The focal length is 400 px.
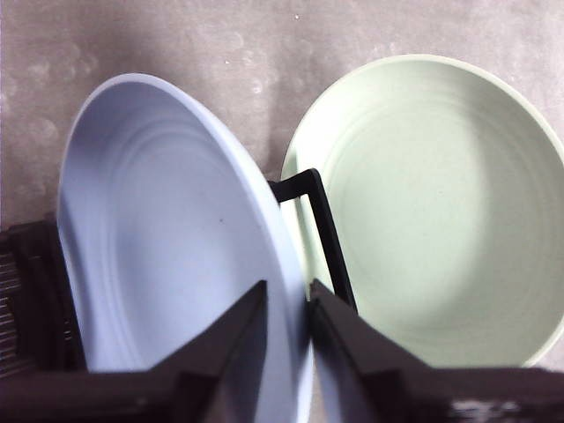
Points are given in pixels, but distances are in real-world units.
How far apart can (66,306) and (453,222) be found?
0.778ft

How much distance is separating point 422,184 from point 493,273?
6.7 cm

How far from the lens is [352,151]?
27.9 cm

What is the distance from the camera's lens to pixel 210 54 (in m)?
0.345

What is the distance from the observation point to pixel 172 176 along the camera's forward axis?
0.656 ft

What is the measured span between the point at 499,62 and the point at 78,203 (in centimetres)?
51.1

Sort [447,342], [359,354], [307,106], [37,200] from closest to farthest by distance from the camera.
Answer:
[359,354] → [447,342] → [37,200] → [307,106]

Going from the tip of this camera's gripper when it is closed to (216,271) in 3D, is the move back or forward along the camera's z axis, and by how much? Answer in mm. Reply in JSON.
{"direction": "forward", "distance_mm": 69}

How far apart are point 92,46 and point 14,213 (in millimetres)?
137

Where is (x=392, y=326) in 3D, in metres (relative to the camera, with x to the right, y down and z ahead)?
(0.070, 0.077, 0.270)

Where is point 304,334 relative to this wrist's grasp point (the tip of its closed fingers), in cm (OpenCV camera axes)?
(0.4, 0.8, -0.1)

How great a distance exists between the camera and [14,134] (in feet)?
0.891

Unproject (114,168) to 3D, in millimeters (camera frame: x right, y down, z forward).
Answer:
(-98, -24, 225)

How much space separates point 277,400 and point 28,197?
223 millimetres

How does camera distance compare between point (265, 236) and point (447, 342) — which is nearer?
point (265, 236)

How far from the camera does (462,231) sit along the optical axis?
0.795 feet

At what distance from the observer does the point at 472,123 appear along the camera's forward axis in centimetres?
22.5

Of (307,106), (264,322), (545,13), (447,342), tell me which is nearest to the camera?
(264,322)

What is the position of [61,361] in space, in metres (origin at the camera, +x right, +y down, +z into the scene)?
(-0.137, 0.090, 0.242)

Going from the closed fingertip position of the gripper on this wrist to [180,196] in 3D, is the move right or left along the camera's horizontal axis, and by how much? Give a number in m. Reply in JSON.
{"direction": "left", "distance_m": 0.055}

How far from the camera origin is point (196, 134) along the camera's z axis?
0.176 m

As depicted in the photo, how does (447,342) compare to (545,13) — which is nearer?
(447,342)

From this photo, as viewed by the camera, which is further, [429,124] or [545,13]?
[545,13]

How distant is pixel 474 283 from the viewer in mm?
234

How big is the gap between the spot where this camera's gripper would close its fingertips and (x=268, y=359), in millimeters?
33

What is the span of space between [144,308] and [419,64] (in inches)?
8.15

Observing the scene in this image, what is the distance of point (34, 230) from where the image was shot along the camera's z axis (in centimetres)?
24.0
